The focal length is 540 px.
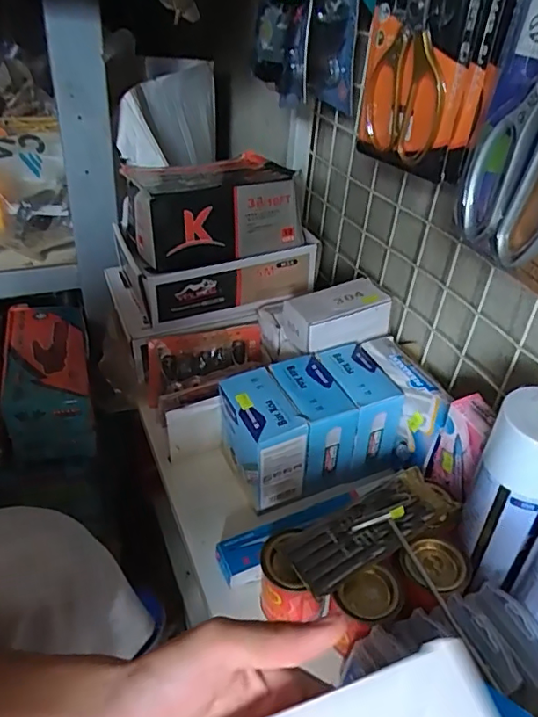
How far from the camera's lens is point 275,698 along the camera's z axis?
262 mm

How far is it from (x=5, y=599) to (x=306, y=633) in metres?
0.203

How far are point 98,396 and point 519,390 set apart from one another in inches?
19.06

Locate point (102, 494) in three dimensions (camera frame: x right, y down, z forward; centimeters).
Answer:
(-27.4, 22.3, 89.1)

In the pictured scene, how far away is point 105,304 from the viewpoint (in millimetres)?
837

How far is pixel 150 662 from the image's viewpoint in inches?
9.90

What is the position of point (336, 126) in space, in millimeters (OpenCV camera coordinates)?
(88, -304, 708)

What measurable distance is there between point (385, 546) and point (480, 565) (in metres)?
0.082

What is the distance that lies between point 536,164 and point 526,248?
55 millimetres

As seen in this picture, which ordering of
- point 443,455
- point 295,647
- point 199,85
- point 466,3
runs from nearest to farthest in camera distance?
point 295,647 → point 466,3 → point 443,455 → point 199,85

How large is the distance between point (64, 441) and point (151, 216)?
0.281m

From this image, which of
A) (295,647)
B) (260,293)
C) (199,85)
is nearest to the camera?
(295,647)

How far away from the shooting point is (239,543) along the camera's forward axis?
500 millimetres

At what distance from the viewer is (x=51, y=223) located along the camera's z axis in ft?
2.539

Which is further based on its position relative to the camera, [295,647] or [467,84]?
[467,84]

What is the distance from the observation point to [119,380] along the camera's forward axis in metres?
0.669

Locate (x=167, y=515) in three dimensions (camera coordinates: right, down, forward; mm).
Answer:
(-171, 264, 912)

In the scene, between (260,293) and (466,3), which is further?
(260,293)

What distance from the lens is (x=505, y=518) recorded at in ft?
1.339

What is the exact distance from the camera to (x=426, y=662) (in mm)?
242

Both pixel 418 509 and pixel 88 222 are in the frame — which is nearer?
pixel 418 509

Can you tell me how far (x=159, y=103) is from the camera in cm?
88.0

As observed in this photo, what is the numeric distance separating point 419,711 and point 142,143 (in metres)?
0.701
